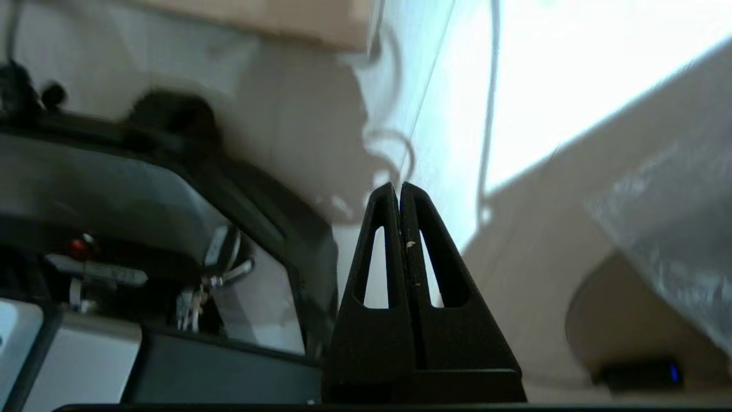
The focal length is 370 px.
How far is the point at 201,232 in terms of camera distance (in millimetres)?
375

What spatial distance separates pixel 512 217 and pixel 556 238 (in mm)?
81

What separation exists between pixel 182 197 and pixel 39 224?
7.69 inches

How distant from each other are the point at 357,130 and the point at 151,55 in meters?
0.340

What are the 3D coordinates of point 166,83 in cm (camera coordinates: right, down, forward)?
(-32.3, -20.0, 58.5)

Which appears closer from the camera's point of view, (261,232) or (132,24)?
(261,232)

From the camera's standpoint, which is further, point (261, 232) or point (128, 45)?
point (128, 45)

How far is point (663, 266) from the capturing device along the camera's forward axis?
55.5 centimetres

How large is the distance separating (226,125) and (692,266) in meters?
0.747

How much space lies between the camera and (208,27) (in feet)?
1.763

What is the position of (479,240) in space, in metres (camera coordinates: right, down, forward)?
(0.193, 0.055, 0.636)

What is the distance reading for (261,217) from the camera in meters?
0.393

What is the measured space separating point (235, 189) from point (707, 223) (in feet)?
2.149

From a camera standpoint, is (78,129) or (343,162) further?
(343,162)

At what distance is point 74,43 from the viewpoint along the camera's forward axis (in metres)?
0.573

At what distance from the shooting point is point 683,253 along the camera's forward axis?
542mm

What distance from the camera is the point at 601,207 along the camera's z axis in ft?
1.872

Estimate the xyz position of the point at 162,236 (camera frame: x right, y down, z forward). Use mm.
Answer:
(-216, 29, 386)

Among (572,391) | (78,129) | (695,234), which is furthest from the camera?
(572,391)

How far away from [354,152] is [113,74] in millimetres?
407

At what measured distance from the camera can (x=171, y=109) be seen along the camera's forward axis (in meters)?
0.462

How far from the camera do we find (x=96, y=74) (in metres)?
0.588

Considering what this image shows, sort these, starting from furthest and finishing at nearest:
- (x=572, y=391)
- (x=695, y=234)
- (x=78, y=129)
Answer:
(x=572, y=391) → (x=695, y=234) → (x=78, y=129)
